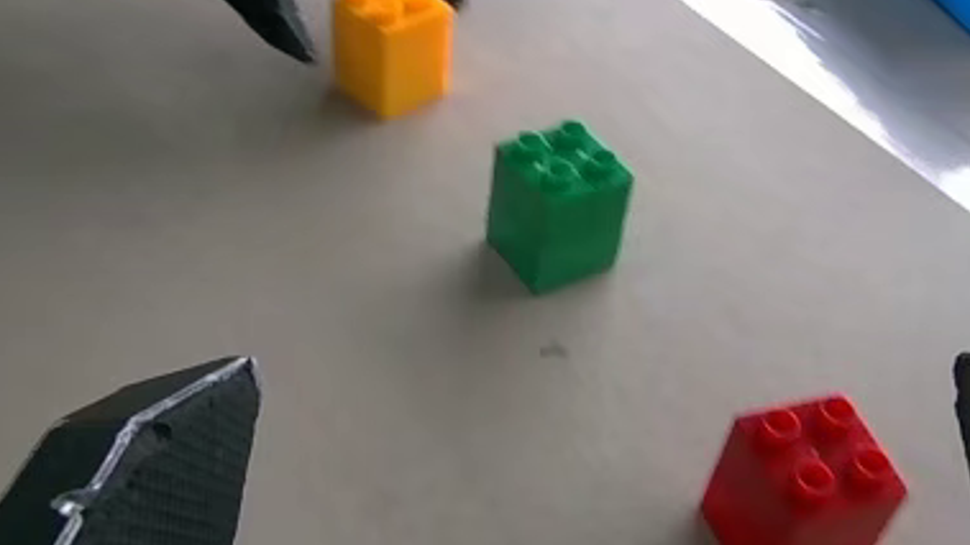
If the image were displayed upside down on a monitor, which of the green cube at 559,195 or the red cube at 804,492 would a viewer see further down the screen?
the green cube

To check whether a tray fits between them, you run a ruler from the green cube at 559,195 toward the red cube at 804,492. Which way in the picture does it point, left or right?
right

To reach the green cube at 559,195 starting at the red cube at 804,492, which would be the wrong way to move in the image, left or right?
right

